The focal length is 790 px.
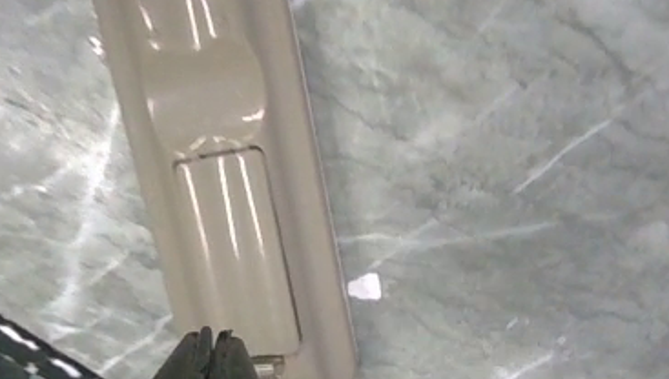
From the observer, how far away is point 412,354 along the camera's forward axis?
23.9 cm

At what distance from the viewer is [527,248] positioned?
0.760 feet

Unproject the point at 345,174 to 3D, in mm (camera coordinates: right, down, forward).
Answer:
(2, -4, 227)

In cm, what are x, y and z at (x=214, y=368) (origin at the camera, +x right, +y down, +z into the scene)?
(-1.8, 2.7, 11.7)

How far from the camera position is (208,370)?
117 millimetres

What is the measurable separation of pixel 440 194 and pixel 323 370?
2.34 inches

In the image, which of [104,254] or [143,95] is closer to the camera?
[143,95]

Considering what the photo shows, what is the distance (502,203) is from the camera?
0.751ft

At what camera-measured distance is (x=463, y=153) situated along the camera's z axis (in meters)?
0.23

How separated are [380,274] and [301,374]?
3.8 cm

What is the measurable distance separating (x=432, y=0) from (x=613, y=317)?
10.4cm

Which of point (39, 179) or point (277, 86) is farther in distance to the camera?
point (39, 179)

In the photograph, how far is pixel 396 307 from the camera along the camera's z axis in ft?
0.78

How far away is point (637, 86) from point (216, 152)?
113 millimetres

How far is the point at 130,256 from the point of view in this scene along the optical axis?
9.18 inches

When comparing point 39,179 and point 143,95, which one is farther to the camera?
point 39,179

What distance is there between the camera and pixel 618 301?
0.23 meters

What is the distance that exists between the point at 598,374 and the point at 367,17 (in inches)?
4.90

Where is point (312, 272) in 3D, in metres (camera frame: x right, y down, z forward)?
(-0.006, 0.023, 0.214)

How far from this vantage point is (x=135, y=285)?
0.23 metres

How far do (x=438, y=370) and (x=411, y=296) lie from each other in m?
0.03
